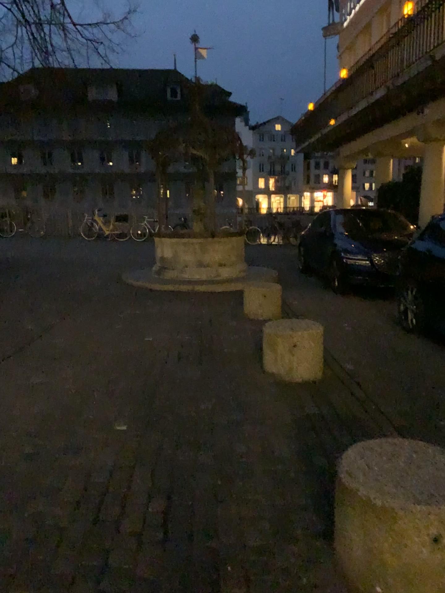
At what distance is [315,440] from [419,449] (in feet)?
3.37

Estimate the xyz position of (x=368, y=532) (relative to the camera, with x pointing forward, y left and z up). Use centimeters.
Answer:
(159, -48, -79)

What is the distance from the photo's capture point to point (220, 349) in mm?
4617

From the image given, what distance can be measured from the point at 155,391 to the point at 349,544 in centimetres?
211

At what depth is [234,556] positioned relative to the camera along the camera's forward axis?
1.86 meters

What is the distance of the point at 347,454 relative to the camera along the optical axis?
70.8 inches

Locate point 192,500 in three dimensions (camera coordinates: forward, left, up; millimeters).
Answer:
(2215, 132, -949)

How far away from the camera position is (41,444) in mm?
2729

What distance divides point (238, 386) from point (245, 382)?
0.12 m

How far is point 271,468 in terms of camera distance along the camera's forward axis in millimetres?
2506

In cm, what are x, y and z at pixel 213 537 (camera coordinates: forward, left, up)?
(197, 3, -99)

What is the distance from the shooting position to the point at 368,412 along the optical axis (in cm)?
322

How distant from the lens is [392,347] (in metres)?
4.78

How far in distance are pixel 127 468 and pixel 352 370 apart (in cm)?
226

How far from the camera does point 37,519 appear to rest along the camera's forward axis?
6.80 ft

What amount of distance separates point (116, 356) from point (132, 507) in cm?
229

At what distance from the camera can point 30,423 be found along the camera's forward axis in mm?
3000
